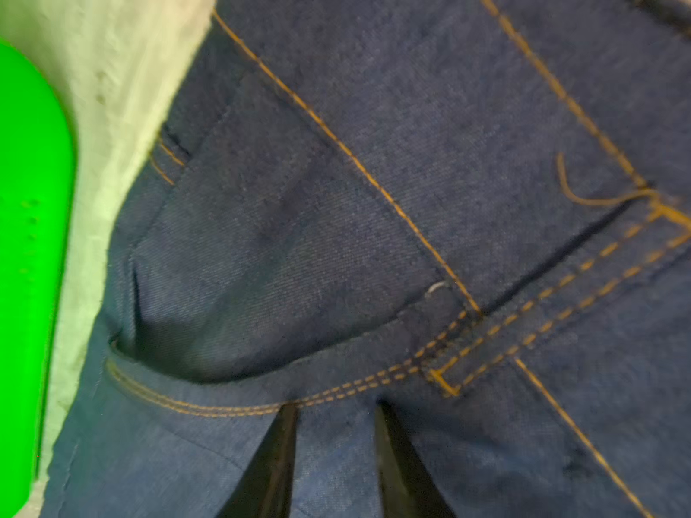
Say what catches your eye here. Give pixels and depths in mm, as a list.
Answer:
- denim (389,134): 77 mm

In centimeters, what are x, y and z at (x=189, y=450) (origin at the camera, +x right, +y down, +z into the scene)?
(-7.2, 8.3, 13.4)

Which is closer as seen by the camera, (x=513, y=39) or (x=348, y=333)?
(x=513, y=39)

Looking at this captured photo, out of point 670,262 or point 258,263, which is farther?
point 258,263

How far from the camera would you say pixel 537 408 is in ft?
0.251

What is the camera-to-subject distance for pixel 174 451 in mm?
138

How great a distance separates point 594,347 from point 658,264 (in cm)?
2.1

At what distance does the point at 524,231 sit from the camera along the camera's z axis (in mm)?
72

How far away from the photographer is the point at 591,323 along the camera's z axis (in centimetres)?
6.9

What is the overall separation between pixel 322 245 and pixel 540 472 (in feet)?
0.274

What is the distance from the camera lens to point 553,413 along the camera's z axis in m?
0.076

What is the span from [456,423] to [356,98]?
8.9 cm

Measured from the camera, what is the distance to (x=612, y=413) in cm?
7.2

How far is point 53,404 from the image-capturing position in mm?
178

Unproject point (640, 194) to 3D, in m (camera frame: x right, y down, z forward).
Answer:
(0.061, -0.013, 0.063)

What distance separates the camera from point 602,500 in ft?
0.254

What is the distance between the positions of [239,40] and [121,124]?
6.0 centimetres
